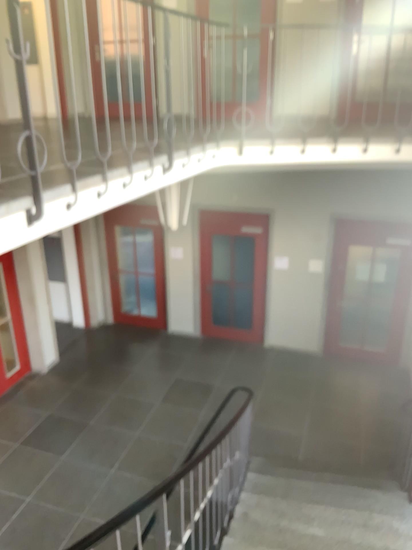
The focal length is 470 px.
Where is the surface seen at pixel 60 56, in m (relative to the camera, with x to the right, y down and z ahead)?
(-0.65, -0.97, 2.08)

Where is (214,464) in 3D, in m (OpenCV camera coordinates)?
(0.05, 1.23, 3.01)

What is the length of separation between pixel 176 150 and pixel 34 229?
1.80m

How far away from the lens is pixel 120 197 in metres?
2.85

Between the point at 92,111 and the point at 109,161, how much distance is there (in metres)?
0.54

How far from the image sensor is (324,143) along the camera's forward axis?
169 inches

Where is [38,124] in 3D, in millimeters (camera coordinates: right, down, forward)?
(-738, -652, 2047)

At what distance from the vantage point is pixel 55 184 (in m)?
2.36

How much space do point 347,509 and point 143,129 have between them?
357 cm

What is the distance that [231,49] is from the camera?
12.6ft

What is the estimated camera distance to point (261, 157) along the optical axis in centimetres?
423

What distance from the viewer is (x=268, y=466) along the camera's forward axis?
4965 millimetres

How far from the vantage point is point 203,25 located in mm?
3471

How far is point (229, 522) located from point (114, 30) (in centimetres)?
345

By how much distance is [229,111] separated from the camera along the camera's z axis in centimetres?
399

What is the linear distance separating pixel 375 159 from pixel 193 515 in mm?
3438

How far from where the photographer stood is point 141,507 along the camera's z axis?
6.43 ft
